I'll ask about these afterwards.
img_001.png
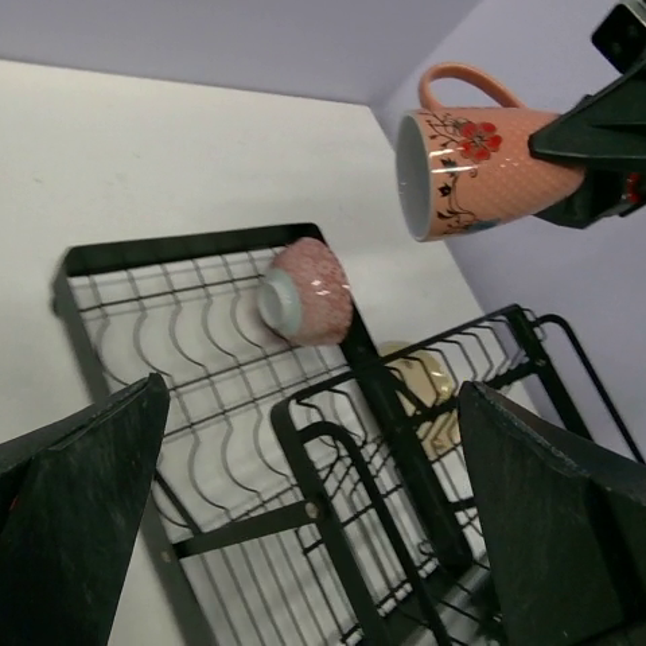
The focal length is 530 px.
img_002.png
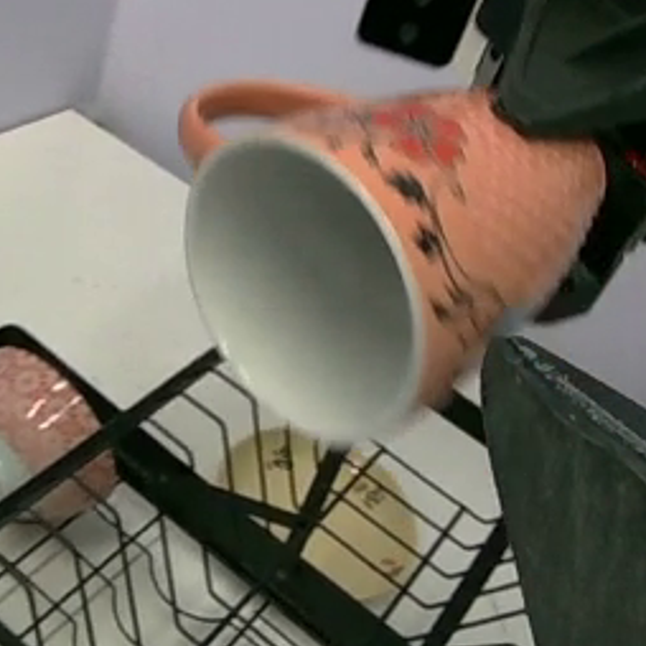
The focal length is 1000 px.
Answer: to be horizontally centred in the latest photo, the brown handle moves right.
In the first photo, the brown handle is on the right.
